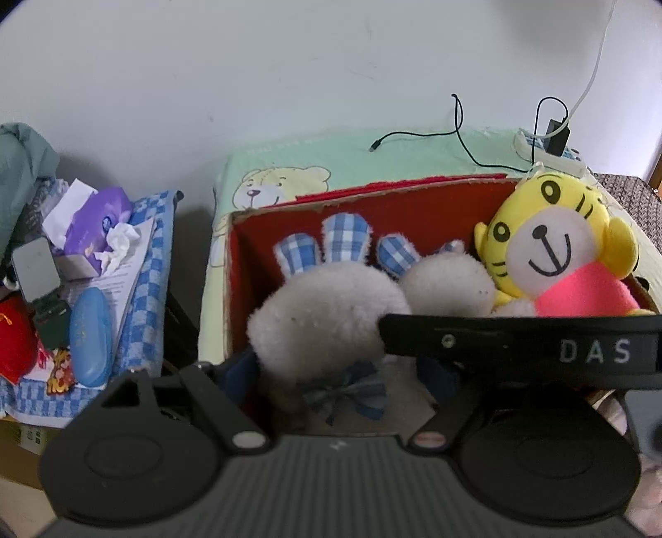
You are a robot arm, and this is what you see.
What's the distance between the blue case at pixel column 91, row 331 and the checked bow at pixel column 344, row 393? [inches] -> 12.7 inches
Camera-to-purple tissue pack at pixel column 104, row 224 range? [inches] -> 14.4 inches
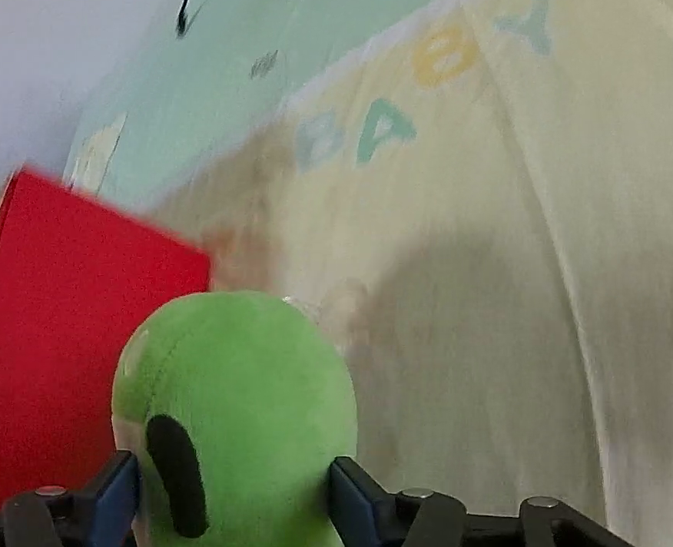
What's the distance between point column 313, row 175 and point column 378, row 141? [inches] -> 1.8 inches
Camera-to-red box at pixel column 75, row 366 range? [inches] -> 10.0 inches
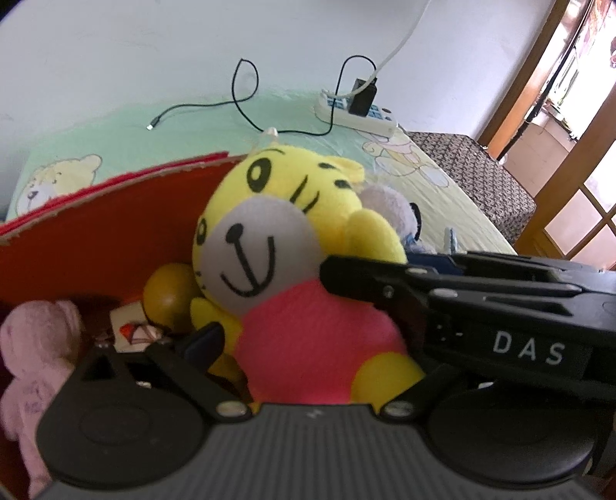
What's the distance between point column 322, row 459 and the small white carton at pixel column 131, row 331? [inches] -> 7.1 inches
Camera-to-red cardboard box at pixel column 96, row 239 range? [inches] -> 6.1 inches
